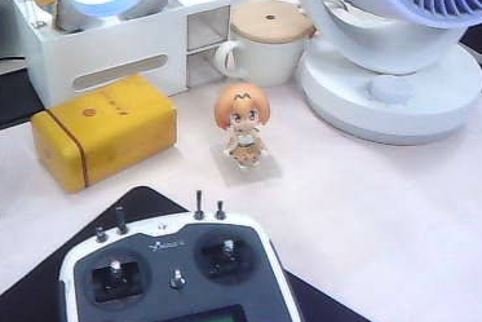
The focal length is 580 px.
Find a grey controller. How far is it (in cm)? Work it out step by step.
Position in the image: (186, 303)
Edges: (61, 312), (292, 294)
Span in pixels = √((292 − 61)² + (312 − 294)²) = 232 px
Real span ≈ 17.3 cm
Depth = focal length × real span / span in pixels = 580 × 17.3 / 232 = 43.2 cm
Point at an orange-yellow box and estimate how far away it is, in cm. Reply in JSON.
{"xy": [104, 128], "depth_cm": 59.6}
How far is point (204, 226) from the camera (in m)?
0.485
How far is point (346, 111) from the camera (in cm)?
65.8
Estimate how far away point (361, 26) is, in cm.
68.9
